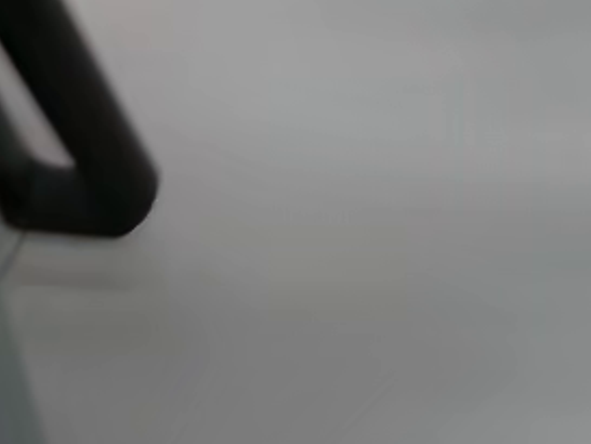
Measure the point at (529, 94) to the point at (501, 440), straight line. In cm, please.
The distance is about 12.4 centimeters.
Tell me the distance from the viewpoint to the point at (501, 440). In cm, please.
Around 29.0 centimeters.
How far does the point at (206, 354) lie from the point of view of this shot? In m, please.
0.315 meters from the camera.
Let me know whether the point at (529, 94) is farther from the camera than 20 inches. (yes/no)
no
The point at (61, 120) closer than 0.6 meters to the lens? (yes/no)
yes
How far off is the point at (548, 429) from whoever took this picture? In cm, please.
That's 29.1 centimeters.
